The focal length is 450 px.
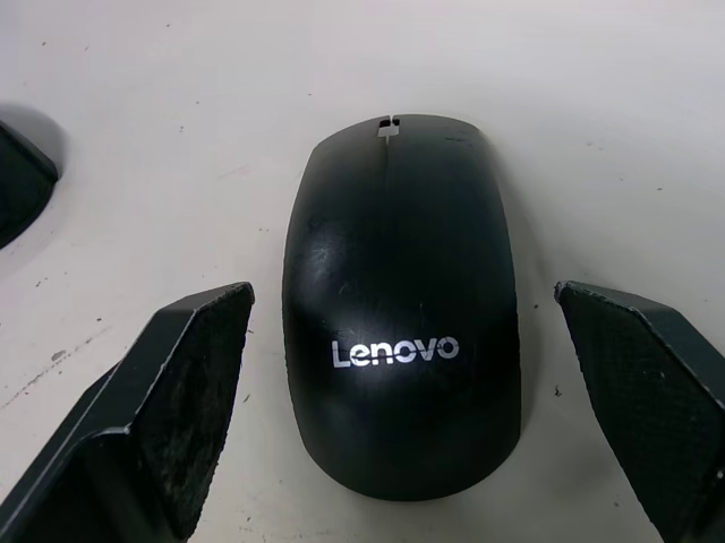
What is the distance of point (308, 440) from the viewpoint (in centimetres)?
9.5

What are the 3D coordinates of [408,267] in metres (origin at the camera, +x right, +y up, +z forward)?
(0.009, 0.000, 0.093)

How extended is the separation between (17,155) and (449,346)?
17.3 cm

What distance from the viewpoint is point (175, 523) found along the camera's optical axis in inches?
2.47

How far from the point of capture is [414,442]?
8.7 centimetres

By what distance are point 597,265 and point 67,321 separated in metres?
0.154

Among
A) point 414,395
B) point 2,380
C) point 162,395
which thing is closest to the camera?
point 162,395

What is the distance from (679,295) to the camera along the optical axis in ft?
0.354

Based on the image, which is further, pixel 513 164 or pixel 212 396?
pixel 513 164

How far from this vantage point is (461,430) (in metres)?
0.088

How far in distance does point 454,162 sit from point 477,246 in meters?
0.028

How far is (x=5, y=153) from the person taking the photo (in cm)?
15.9

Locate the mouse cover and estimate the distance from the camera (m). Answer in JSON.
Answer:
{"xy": [402, 306], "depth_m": 0.091}

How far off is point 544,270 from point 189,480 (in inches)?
3.75

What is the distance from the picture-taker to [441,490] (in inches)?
3.49

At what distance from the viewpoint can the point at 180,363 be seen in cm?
6.5

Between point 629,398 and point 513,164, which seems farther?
point 513,164

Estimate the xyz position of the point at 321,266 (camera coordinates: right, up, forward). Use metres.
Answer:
(-0.009, 0.000, 0.098)
